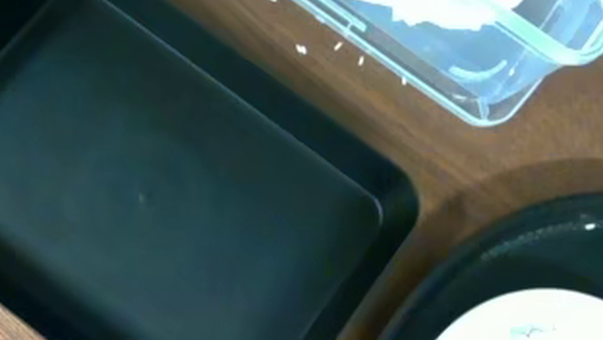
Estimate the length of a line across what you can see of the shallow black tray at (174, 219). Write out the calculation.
Real size ≈ 19.7 cm
Edges: (31, 323), (234, 52)
Apparent size = √((234 - 31)² + (323 - 52)²) = 339 px
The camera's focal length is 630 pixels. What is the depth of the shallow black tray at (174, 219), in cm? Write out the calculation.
Depth = focal length · real size / apparent size = 630 · 19.7 / 339 = 36.6 cm
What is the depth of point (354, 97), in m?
0.402
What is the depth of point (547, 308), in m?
0.371
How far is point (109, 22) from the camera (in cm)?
39.6
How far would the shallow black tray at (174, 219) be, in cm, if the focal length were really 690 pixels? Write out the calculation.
Depth = focal length · real size / apparent size = 690 · 19.7 / 339 = 40.1 cm
